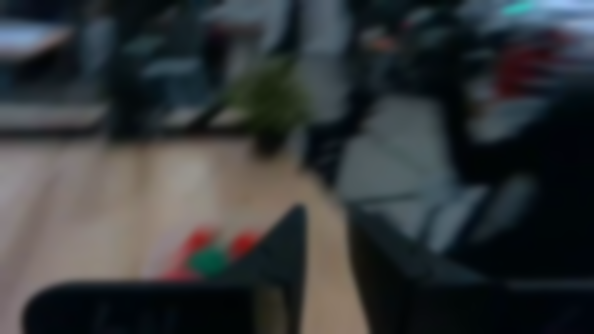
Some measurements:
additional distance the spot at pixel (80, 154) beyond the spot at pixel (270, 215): 10.3 centimetres
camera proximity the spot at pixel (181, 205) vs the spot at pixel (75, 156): the spot at pixel (181, 205)
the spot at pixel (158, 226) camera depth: 50.3 centimetres
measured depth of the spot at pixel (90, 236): 45.9 centimetres
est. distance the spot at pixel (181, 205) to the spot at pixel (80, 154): 31.9 centimetres
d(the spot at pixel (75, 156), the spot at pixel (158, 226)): 34.1 centimetres
